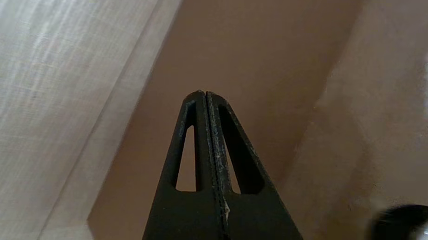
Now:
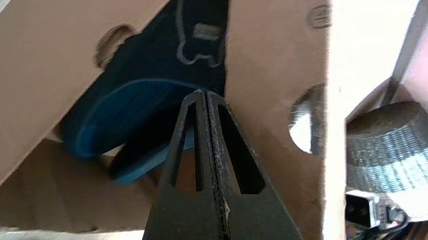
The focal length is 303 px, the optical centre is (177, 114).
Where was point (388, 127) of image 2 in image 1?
out of view
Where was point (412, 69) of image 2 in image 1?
out of view
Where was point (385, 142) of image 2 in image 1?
out of view
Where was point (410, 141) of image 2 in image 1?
out of view
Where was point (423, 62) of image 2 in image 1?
out of view
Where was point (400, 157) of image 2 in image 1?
out of view
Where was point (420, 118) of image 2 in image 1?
out of view
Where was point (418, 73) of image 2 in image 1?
out of view
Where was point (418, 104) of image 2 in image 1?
out of view
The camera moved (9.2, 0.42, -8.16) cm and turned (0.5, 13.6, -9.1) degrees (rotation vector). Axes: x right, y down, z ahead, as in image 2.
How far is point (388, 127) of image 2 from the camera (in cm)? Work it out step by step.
Same point in image 1: out of view, so can't triangulate
Depth ≈ 81.7 cm
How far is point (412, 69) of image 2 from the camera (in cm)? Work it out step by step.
Same point in image 1: out of view, so can't triangulate
Depth ≈ 75.5 cm
